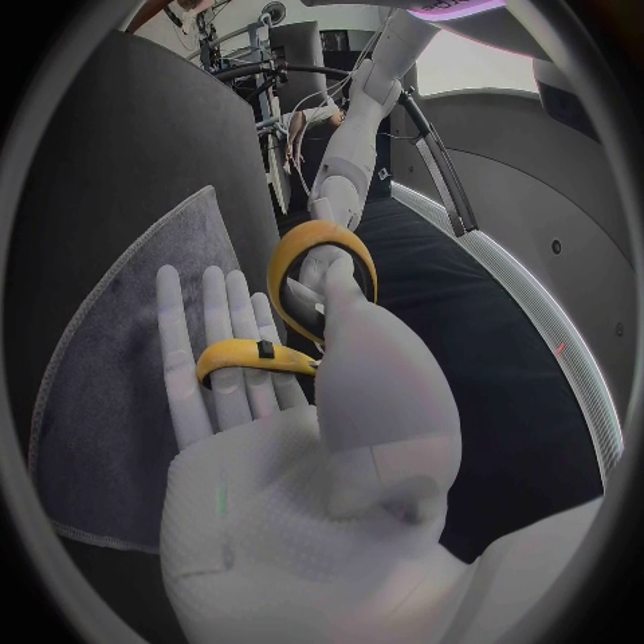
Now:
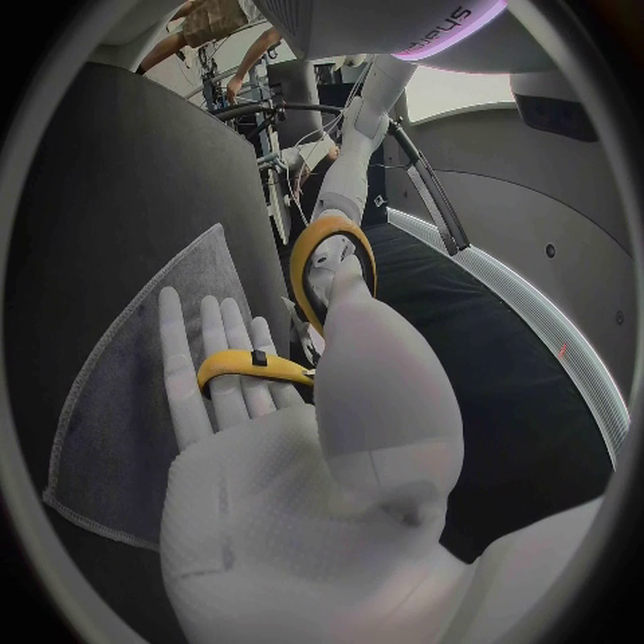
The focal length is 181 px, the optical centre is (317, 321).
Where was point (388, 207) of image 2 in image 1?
[392, 181]
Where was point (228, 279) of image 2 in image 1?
[220, 247]
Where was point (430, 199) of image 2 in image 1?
[438, 175]
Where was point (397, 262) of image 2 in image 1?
[400, 238]
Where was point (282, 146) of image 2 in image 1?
[283, 111]
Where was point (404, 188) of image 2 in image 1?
[410, 162]
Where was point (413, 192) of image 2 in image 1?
[421, 167]
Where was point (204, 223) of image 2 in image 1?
[193, 185]
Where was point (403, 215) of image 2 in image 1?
[408, 191]
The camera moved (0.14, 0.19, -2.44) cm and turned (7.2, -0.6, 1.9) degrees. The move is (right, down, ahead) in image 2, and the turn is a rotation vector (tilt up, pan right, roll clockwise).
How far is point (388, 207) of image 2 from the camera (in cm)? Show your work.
Same point in image 1: (392, 181)
Lens distortion: too large to triangulate
Estimated depth ≈ 258.8 cm
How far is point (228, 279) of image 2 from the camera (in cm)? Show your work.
Same point in image 1: (220, 247)
Lens distortion: too large to triangulate
Estimated depth ≈ 27.0 cm
